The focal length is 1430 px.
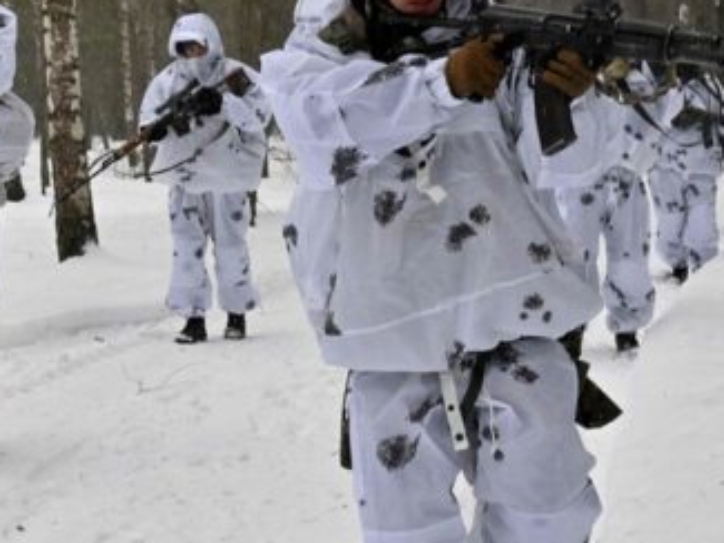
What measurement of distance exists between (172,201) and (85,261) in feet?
11.2

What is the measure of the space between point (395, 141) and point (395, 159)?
139 millimetres

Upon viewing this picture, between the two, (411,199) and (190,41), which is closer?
(411,199)

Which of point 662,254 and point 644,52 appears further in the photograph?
point 662,254

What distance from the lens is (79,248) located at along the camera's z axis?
44.1 ft

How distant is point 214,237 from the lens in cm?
976

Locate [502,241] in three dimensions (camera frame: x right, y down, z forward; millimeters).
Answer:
(312, -66, 3197)

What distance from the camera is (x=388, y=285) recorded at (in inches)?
125

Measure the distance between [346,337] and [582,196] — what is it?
223 inches

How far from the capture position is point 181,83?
982 cm

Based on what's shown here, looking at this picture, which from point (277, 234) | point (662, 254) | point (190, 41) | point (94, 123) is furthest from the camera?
point (94, 123)

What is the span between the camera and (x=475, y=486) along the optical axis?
132 inches

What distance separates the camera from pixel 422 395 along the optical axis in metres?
3.21

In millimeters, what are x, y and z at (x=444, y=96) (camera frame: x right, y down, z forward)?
(171, -363, 2992)

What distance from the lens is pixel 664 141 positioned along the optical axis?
1082cm

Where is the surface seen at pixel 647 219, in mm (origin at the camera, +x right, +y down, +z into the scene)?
(1767, -323, 8934)

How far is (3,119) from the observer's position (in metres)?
6.26

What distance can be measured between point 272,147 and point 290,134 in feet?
84.0

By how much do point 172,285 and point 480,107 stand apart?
261 inches

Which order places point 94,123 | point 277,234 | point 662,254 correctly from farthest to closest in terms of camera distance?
1. point 94,123
2. point 277,234
3. point 662,254

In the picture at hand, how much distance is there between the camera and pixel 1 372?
8.34 metres

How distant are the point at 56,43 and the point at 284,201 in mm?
8304

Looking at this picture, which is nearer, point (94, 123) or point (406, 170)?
point (406, 170)
